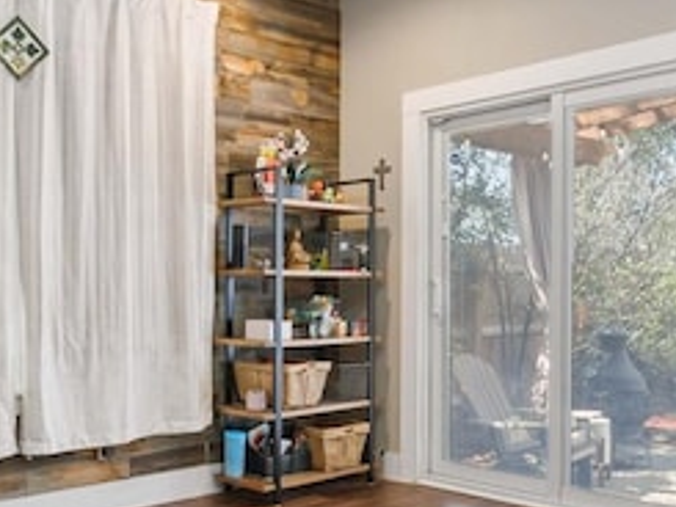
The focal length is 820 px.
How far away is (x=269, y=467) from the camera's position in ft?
13.9

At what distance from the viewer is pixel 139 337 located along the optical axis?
12.7ft

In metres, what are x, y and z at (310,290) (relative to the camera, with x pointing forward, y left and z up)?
(4.87, 0.19, -0.23)

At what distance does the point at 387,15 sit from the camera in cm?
494

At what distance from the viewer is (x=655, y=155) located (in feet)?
13.1

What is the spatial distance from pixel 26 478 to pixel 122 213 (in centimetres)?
131

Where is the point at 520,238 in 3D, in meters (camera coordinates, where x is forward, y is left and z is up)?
(4.44, -0.89, 0.06)

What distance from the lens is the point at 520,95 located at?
4380 millimetres

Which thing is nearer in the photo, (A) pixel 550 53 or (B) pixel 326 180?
(A) pixel 550 53

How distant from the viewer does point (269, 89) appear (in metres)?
4.73

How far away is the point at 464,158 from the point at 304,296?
115cm

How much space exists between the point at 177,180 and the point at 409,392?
177 centimetres

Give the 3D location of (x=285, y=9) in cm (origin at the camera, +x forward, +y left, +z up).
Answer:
(486, 33, 138)

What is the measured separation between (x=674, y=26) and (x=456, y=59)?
107cm

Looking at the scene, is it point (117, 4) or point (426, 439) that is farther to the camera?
point (426, 439)

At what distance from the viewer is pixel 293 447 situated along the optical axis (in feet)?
14.4

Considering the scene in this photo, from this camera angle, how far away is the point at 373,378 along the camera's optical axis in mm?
4788

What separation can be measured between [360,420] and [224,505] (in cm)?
112

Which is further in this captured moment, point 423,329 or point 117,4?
point 423,329

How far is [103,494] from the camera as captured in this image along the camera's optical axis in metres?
3.75

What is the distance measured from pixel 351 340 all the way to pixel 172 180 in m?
1.35
